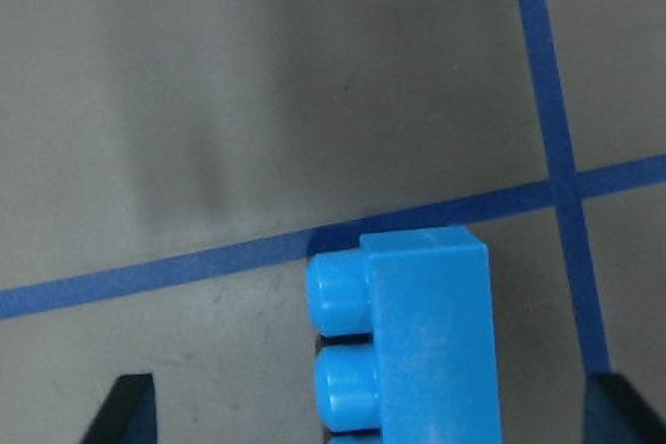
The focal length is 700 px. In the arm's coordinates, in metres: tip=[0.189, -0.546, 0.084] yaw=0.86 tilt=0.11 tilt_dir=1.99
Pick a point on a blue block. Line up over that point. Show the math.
Blue block: at (409, 399)
Going straight down, the gripper lands at: (351, 311)
Gap right in the image ≈ 0.017 m
Gap up in the image ≈ -0.028 m
Image right, in the arm's axes = (cos(yaw), sin(yaw)) = (cos(0.86), sin(0.86)) = (0.652, 0.758)
Image up, in the arm's axes = (-sin(yaw), cos(yaw)) = (-0.758, 0.652)
Move = gap right * image right + gap up * image up = 0.017 * (0.652, 0.758) + (-0.028) * (-0.758, 0.652) = (0.032, -0.005) m
Goal = tip + move = (0.189, -0.546) + (0.032, -0.005) = (0.221, -0.551) m
Length of the move = sqrt(0.032^2 + (-0.005)^2) = 0.032 m
Lined up before the move (within 0.02 m)? 0.032 >= 0.02, so no
